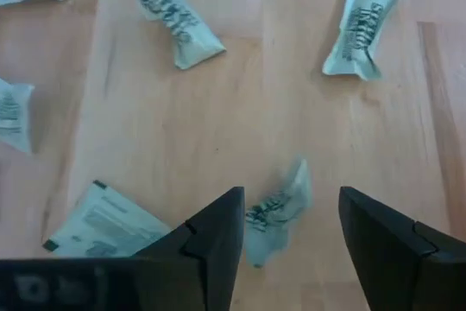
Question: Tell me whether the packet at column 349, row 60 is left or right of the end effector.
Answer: right

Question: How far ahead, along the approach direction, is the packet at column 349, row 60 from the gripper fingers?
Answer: ~5.6 cm

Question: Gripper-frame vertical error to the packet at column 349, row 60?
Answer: 5.0 cm up

